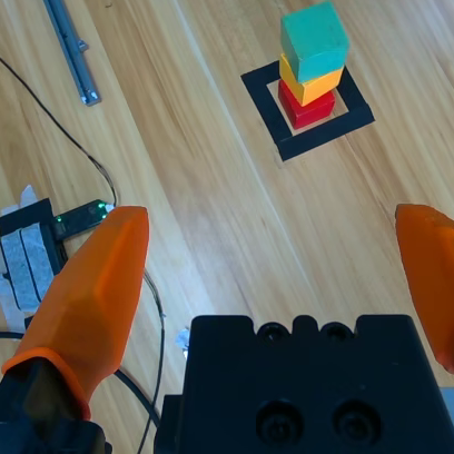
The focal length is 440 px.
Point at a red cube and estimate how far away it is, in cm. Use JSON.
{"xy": [302, 115], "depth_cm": 41.2}
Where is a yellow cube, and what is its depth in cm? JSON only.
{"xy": [308, 91], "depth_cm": 37.2}
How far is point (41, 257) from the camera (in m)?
0.404
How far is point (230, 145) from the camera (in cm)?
44.0
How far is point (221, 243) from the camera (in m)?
0.422
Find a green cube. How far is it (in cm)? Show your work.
Position in the image: (314, 39)
Opposite edges: (302, 10), (326, 72)
Apparent size = sqrt((326 - 302)^2 + (72 - 10)^2) = 66 px
Actual size: about 5.0 cm
Depth = focal length * actual size / apparent size = 440 * 5.0 / 66 = 33.3 cm
